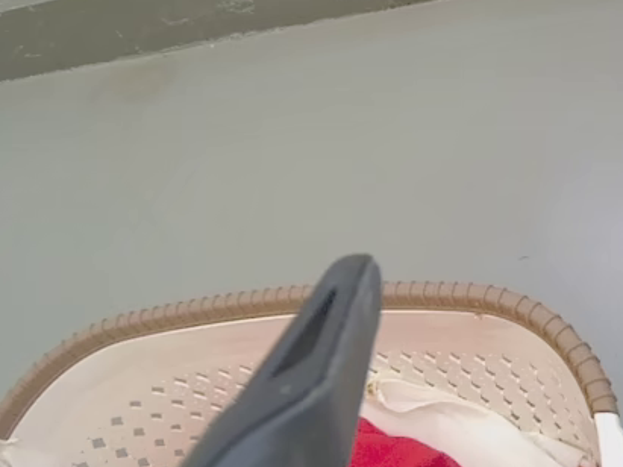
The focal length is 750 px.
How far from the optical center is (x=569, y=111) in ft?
1.577

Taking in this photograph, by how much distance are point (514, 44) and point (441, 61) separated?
5.8 cm

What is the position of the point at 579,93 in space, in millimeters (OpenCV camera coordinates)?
(183, -97, 484)

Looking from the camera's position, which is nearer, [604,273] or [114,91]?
[604,273]

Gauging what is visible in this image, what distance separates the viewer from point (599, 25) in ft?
1.662

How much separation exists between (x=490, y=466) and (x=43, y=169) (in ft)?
1.684

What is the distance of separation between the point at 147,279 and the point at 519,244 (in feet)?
0.913

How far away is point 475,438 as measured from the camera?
0.354m

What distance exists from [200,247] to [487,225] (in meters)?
0.219

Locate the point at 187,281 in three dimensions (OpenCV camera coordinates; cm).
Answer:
(-8.4, 3.4, 56.5)

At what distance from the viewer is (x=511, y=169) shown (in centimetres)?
47.9

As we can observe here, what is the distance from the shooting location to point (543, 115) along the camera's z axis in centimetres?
48.8

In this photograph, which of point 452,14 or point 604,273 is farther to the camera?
point 452,14

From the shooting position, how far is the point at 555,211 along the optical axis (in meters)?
0.445

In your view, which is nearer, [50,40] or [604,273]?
[604,273]

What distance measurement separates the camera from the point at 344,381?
89mm

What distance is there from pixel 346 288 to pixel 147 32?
0.669 metres

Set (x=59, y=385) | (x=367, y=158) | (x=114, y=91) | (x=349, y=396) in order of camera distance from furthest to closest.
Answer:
1. (x=114, y=91)
2. (x=367, y=158)
3. (x=59, y=385)
4. (x=349, y=396)

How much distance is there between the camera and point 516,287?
431mm

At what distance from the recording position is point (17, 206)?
27.84 inches

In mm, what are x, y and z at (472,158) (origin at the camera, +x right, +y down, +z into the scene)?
(109, -51, 499)

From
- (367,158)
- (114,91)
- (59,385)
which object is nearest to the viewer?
(59,385)

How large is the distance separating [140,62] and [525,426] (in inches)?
20.97
